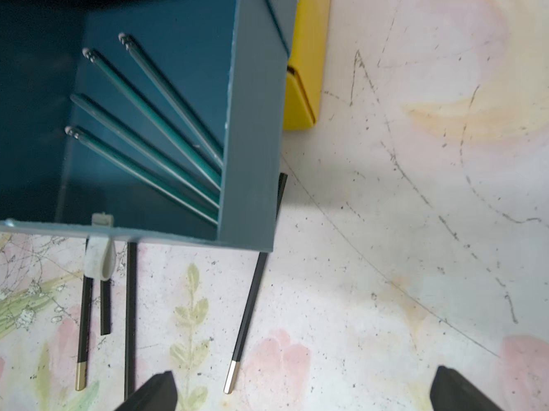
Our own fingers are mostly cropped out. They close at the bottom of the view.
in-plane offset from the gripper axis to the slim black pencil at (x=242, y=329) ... Left 5.0 centimetres; down 8.5 centimetres
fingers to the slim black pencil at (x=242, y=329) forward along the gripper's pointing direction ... 10.9 centimetres
